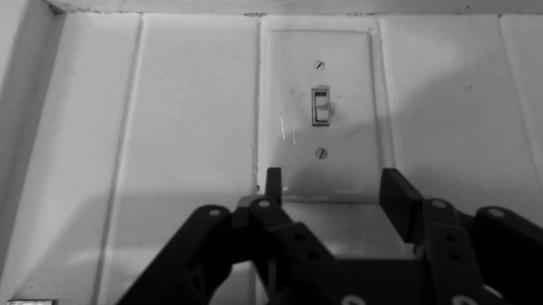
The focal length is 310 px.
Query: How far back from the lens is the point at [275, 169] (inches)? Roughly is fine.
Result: 6
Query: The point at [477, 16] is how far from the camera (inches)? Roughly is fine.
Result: 9
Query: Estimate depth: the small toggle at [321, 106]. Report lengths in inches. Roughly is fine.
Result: 8
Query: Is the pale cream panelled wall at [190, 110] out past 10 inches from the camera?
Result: Nope
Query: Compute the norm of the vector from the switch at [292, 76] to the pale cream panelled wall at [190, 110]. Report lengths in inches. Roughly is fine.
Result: 3
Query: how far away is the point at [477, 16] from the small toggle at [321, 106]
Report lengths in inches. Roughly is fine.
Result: 5
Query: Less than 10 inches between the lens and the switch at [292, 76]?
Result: Yep
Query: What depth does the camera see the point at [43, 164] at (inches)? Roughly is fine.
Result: 7
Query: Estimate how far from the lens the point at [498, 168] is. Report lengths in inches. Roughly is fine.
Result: 7
